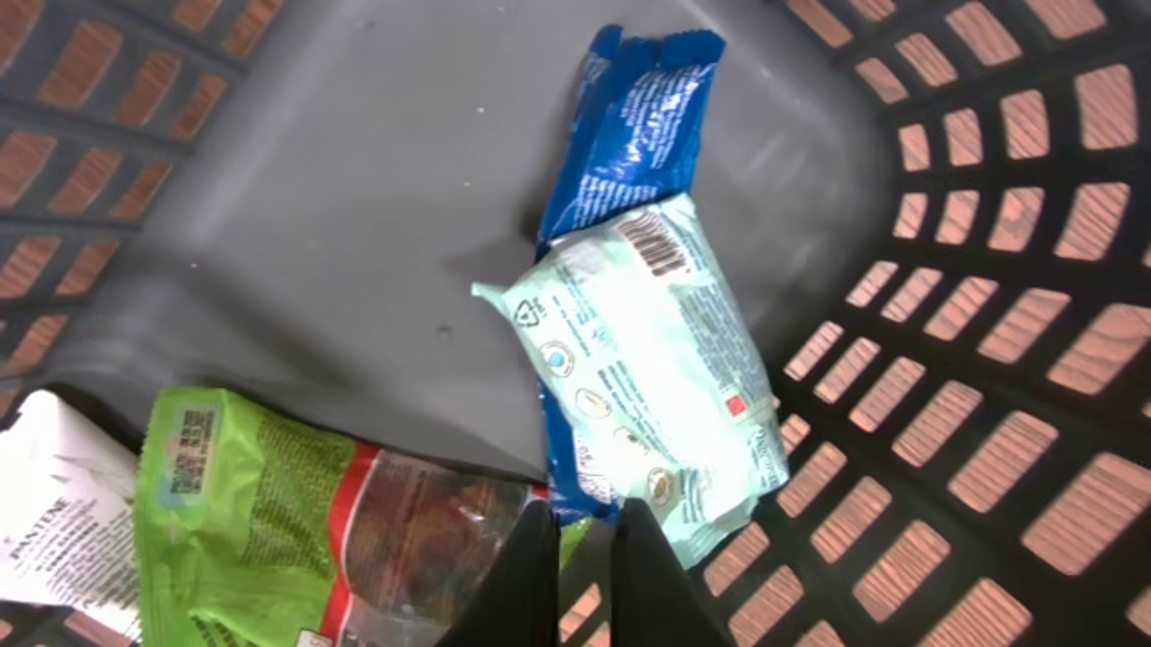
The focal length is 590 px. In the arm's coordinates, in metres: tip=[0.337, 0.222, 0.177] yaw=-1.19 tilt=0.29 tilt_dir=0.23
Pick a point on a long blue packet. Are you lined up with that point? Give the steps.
Long blue packet: at (644, 87)
Spot straight below the gripper: (563, 395)
Offset right in the picture ~ 0.025 m
Offset up in the picture ~ 0.091 m
Picture right, in the arm's axes = (cos(yaw), sin(yaw)) = (cos(-1.19), sin(-1.19)) = (0.372, -0.928)
Picture up, in the arm's axes = (-sin(yaw), cos(yaw)) = (0.928, 0.372)
Move = offset right * picture right + offset up * picture up = 0.025 * (0.372, -0.928) + 0.091 * (0.928, 0.372) = (0.094, 0.011) m
Target = tip + move = (0.337, 0.222) + (0.094, 0.011) = (0.431, 0.233) m
Length of the move = sqrt(0.094**2 + 0.011**2) = 0.095 m
Lined up (within 0.02 m)? 0.095 >= 0.02, so no
